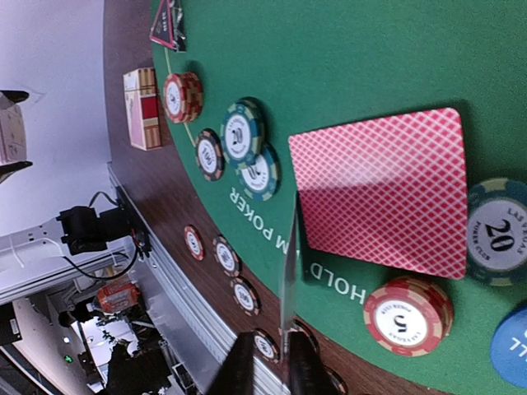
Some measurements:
shift to point the jaws at the box at (140, 81) (inches) = left by 5.4 and up by 3.7
remaining end effector advance to the box at (140, 81) (inches) = 8.8
